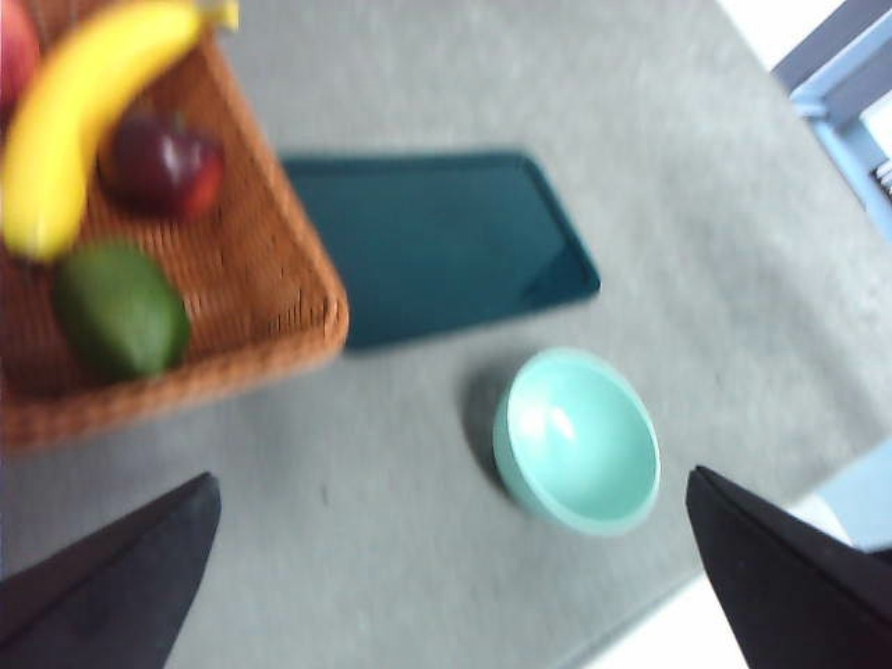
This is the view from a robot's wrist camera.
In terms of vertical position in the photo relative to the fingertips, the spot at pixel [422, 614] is further down.
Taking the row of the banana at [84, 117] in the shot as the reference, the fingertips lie below it.
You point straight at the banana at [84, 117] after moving 206mm left and 61mm up.
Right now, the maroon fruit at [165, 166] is 296mm from the gripper tips.
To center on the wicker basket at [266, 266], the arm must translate left.
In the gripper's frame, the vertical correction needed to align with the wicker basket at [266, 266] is 23mm down.
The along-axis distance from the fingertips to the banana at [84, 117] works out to 265mm.
